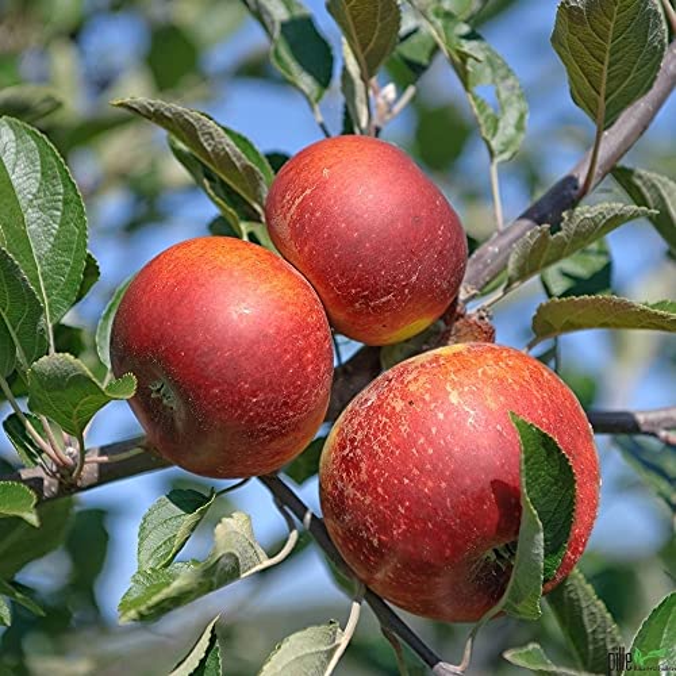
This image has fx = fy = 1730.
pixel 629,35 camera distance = 52.5 cm
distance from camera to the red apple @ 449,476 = 46.6 cm
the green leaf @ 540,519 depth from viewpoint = 45.7 cm
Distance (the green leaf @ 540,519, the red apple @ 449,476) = 2.7 cm
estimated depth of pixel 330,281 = 50.4 cm
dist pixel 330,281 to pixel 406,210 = 3.1 cm
